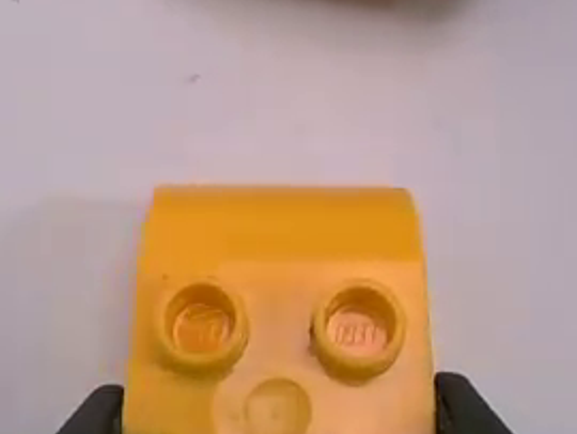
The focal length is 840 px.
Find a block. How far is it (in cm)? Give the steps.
Location: (278, 409)
Edges: (125, 410), (432, 410)
Span in pixels = 432 - 125 = 307 px
Physical span ≈ 3.1 cm
Depth = focal length * physical span / span in pixels = 840 * 3.1 / 307 = 8.5 cm
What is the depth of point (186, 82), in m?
0.13
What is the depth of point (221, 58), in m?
0.14
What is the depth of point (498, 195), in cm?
13.1
